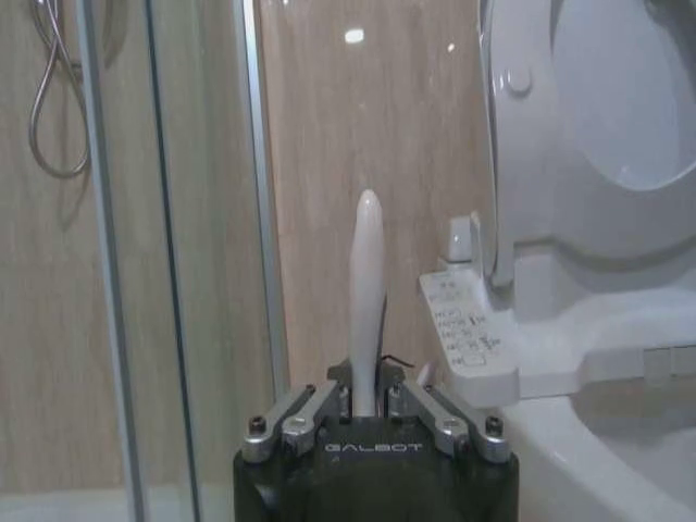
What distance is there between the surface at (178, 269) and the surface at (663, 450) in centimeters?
~64.4 centimeters

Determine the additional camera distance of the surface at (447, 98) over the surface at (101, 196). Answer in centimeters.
~35.4 centimeters

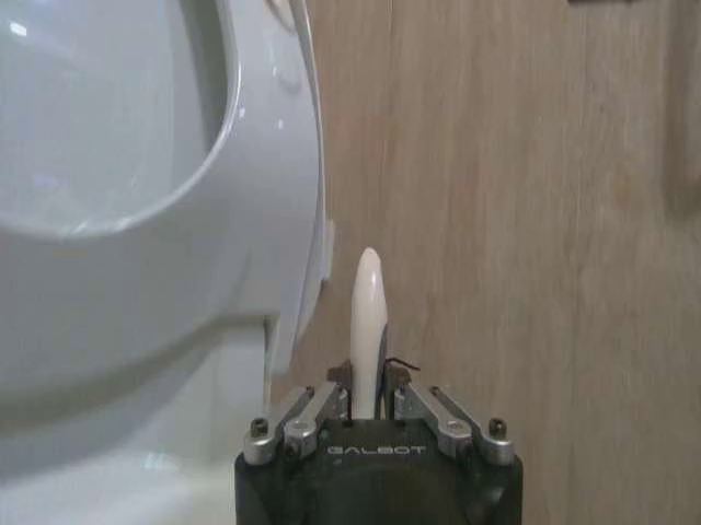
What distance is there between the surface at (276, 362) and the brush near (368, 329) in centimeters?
~15.8 centimeters

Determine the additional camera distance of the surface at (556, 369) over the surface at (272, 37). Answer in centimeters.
~14.7 centimeters

